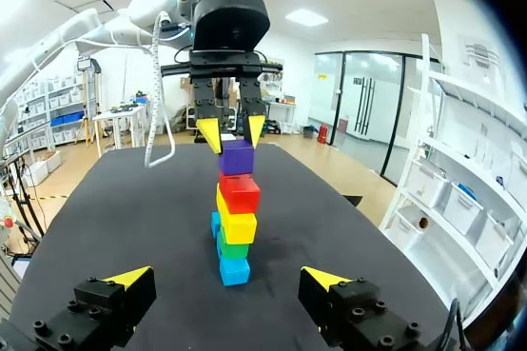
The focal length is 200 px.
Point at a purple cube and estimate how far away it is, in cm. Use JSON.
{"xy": [238, 151], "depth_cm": 19.2}
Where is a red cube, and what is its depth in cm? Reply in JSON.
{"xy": [240, 191], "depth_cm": 20.6}
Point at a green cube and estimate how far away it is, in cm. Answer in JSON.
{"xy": [231, 251], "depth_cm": 22.8}
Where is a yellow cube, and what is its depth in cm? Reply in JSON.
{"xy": [240, 225], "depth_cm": 20.8}
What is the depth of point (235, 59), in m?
0.177
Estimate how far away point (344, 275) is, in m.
0.253
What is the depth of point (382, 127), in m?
2.752
